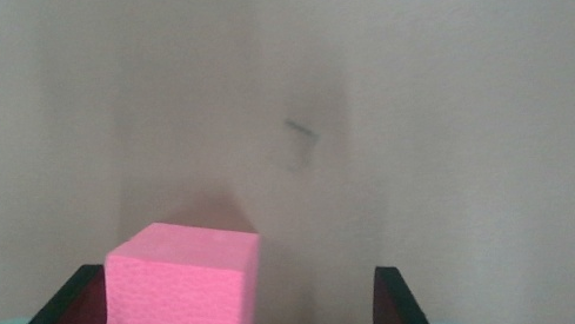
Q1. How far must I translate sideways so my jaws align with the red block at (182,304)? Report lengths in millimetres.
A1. 22 millimetres to the left

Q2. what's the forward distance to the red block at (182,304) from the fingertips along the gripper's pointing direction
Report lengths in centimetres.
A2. 0.7 centimetres

